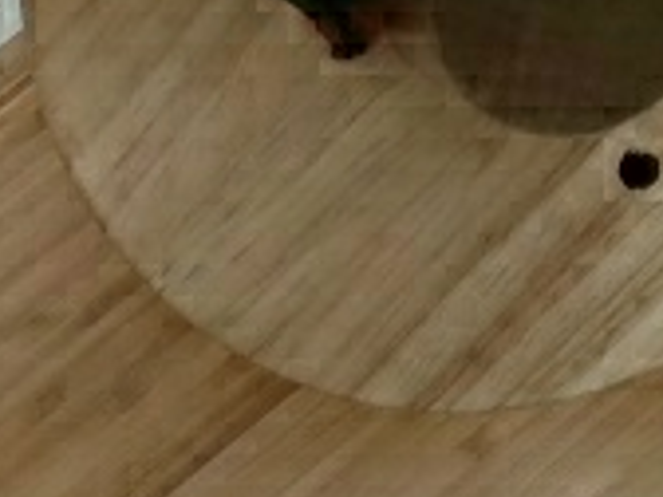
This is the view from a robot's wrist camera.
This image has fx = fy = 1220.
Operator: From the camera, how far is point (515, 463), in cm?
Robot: The range from the camera to point (515, 463) is 37.2 centimeters.
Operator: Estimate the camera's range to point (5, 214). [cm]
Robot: From the look of it, point (5, 214) is 40.1 centimeters from the camera.
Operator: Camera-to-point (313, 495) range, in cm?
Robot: Relative to the camera, point (313, 495) sits at a depth of 37.0 centimeters.
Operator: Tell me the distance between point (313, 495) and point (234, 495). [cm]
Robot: The vector from point (313, 495) to point (234, 495) has a length of 2.4 centimeters.
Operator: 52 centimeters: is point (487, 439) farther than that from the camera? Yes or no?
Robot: no
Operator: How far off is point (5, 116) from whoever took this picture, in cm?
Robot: The depth of point (5, 116) is 41.2 centimeters.
